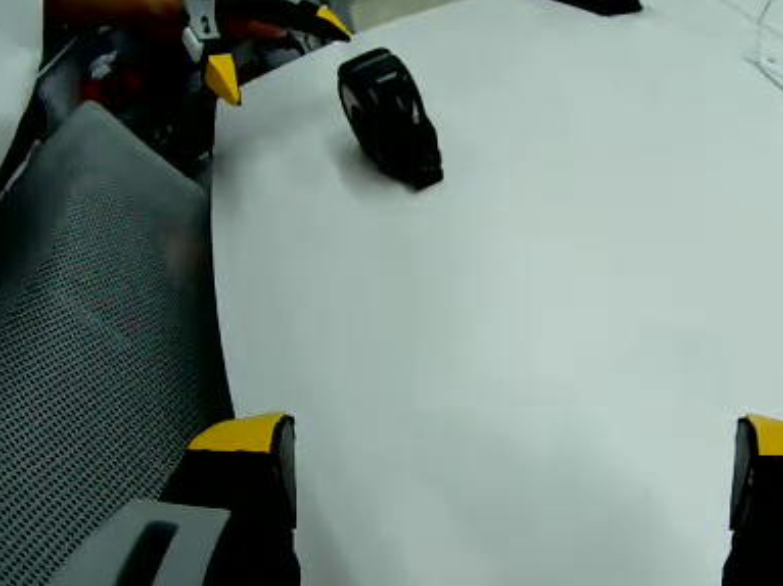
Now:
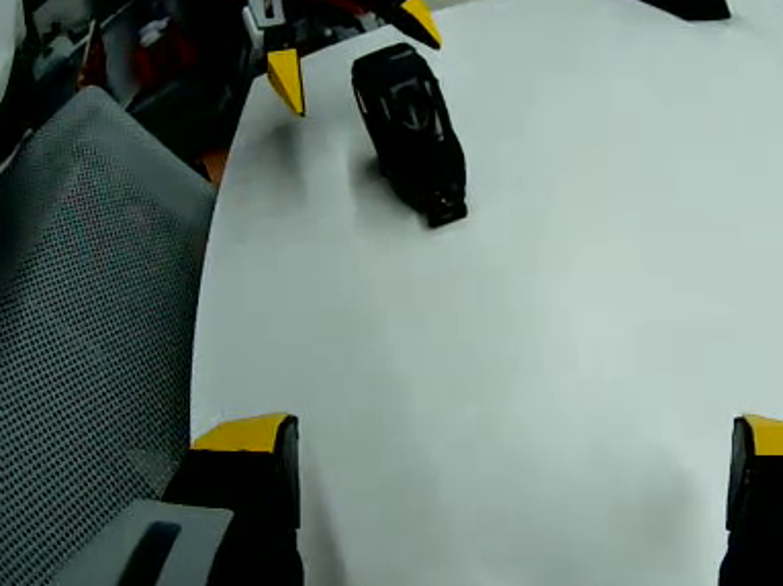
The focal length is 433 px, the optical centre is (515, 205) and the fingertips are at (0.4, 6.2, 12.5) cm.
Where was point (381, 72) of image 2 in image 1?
[368, 69]
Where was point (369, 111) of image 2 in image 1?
[357, 101]
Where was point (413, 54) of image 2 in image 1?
[390, 55]
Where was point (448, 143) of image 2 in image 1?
[423, 124]
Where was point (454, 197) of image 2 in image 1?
[432, 164]
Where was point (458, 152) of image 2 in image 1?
[431, 130]
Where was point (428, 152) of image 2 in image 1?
[406, 132]
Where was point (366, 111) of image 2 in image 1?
[354, 102]
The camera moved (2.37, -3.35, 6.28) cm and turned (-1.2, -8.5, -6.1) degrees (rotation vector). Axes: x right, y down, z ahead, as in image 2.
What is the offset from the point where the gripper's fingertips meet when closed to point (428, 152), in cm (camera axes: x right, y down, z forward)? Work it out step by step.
Match in image 1: (406, 132)
Lens distortion: small
With the camera's turn undone = (406, 132) rotated by (1.2, 8.5, 6.1) degrees = (481, 117)
Disparity in x = 481 - 428 = 53 px
Pixels from centre = 481 - 515 = -34 px
Depth = (focal length × move right - pixels from centre × move ahead) / disparity = (433 × 2.37 - (-34) × 6.28) / 53 = (1026.21 - (-213.52)) / 53 = 1239.73 / 53 = 23.4 cm
Right of the camera ≈ -4.8 cm
Down from the camera ≈ -3.0 cm
From the fingertips = (right, down, depth) - fingertips = (-4.8, -3.0, 23.4) - (0.4, 6.2, 12.5) = (-5.2, -9.2, 10.9) cm
Would closing now pinch that exact spot? no
